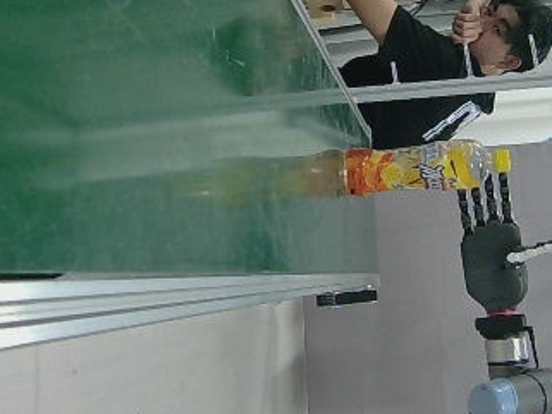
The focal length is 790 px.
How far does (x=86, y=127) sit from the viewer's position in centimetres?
27.6

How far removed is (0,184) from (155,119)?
126 millimetres

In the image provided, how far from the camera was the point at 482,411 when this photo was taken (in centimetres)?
119.5

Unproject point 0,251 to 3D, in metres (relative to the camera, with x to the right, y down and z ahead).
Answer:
(-0.074, 0.012, 0.223)

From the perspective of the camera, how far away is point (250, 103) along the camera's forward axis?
0.523m

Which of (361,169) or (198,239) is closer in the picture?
(198,239)

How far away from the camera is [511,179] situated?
1.705m

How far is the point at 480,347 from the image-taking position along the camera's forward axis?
1670mm

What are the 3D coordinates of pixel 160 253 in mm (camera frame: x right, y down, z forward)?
(-48, 19, 344)

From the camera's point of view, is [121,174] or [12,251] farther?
[121,174]

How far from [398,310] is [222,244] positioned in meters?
1.321

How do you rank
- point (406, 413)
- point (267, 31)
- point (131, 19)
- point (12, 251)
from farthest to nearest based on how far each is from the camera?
1. point (406, 413)
2. point (267, 31)
3. point (131, 19)
4. point (12, 251)

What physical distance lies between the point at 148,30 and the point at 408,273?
4.713 feet

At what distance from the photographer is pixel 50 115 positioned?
0.824 ft

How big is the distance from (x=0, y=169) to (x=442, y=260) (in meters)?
1.547

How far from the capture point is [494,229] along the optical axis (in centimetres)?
131.3

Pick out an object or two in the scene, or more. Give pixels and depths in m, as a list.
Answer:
- bottle [404,170]: 1.146 m

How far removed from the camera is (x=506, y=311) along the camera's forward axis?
1.323 m
